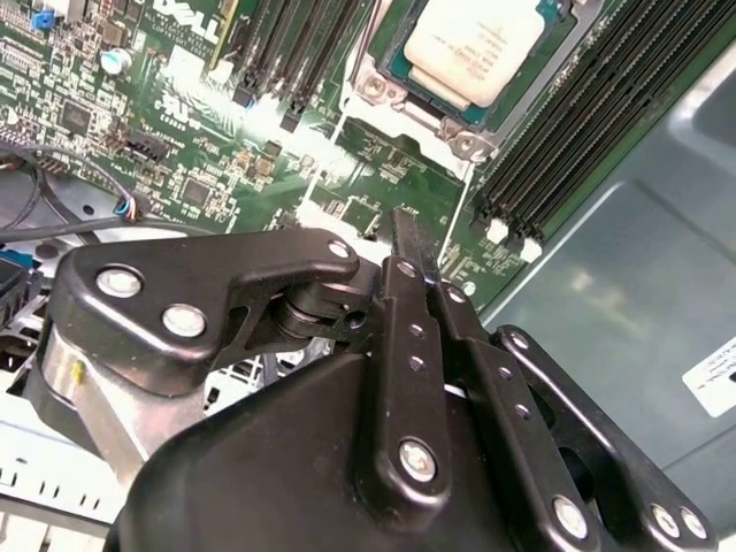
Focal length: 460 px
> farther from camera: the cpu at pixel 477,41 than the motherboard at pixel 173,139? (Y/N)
N
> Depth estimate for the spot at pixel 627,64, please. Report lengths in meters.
0.182 m
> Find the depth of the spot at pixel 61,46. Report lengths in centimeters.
18.2 cm
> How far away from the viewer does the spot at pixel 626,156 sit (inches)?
8.0 in
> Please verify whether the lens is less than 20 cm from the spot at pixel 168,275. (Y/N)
Y
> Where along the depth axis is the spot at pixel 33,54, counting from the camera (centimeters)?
18.4 cm
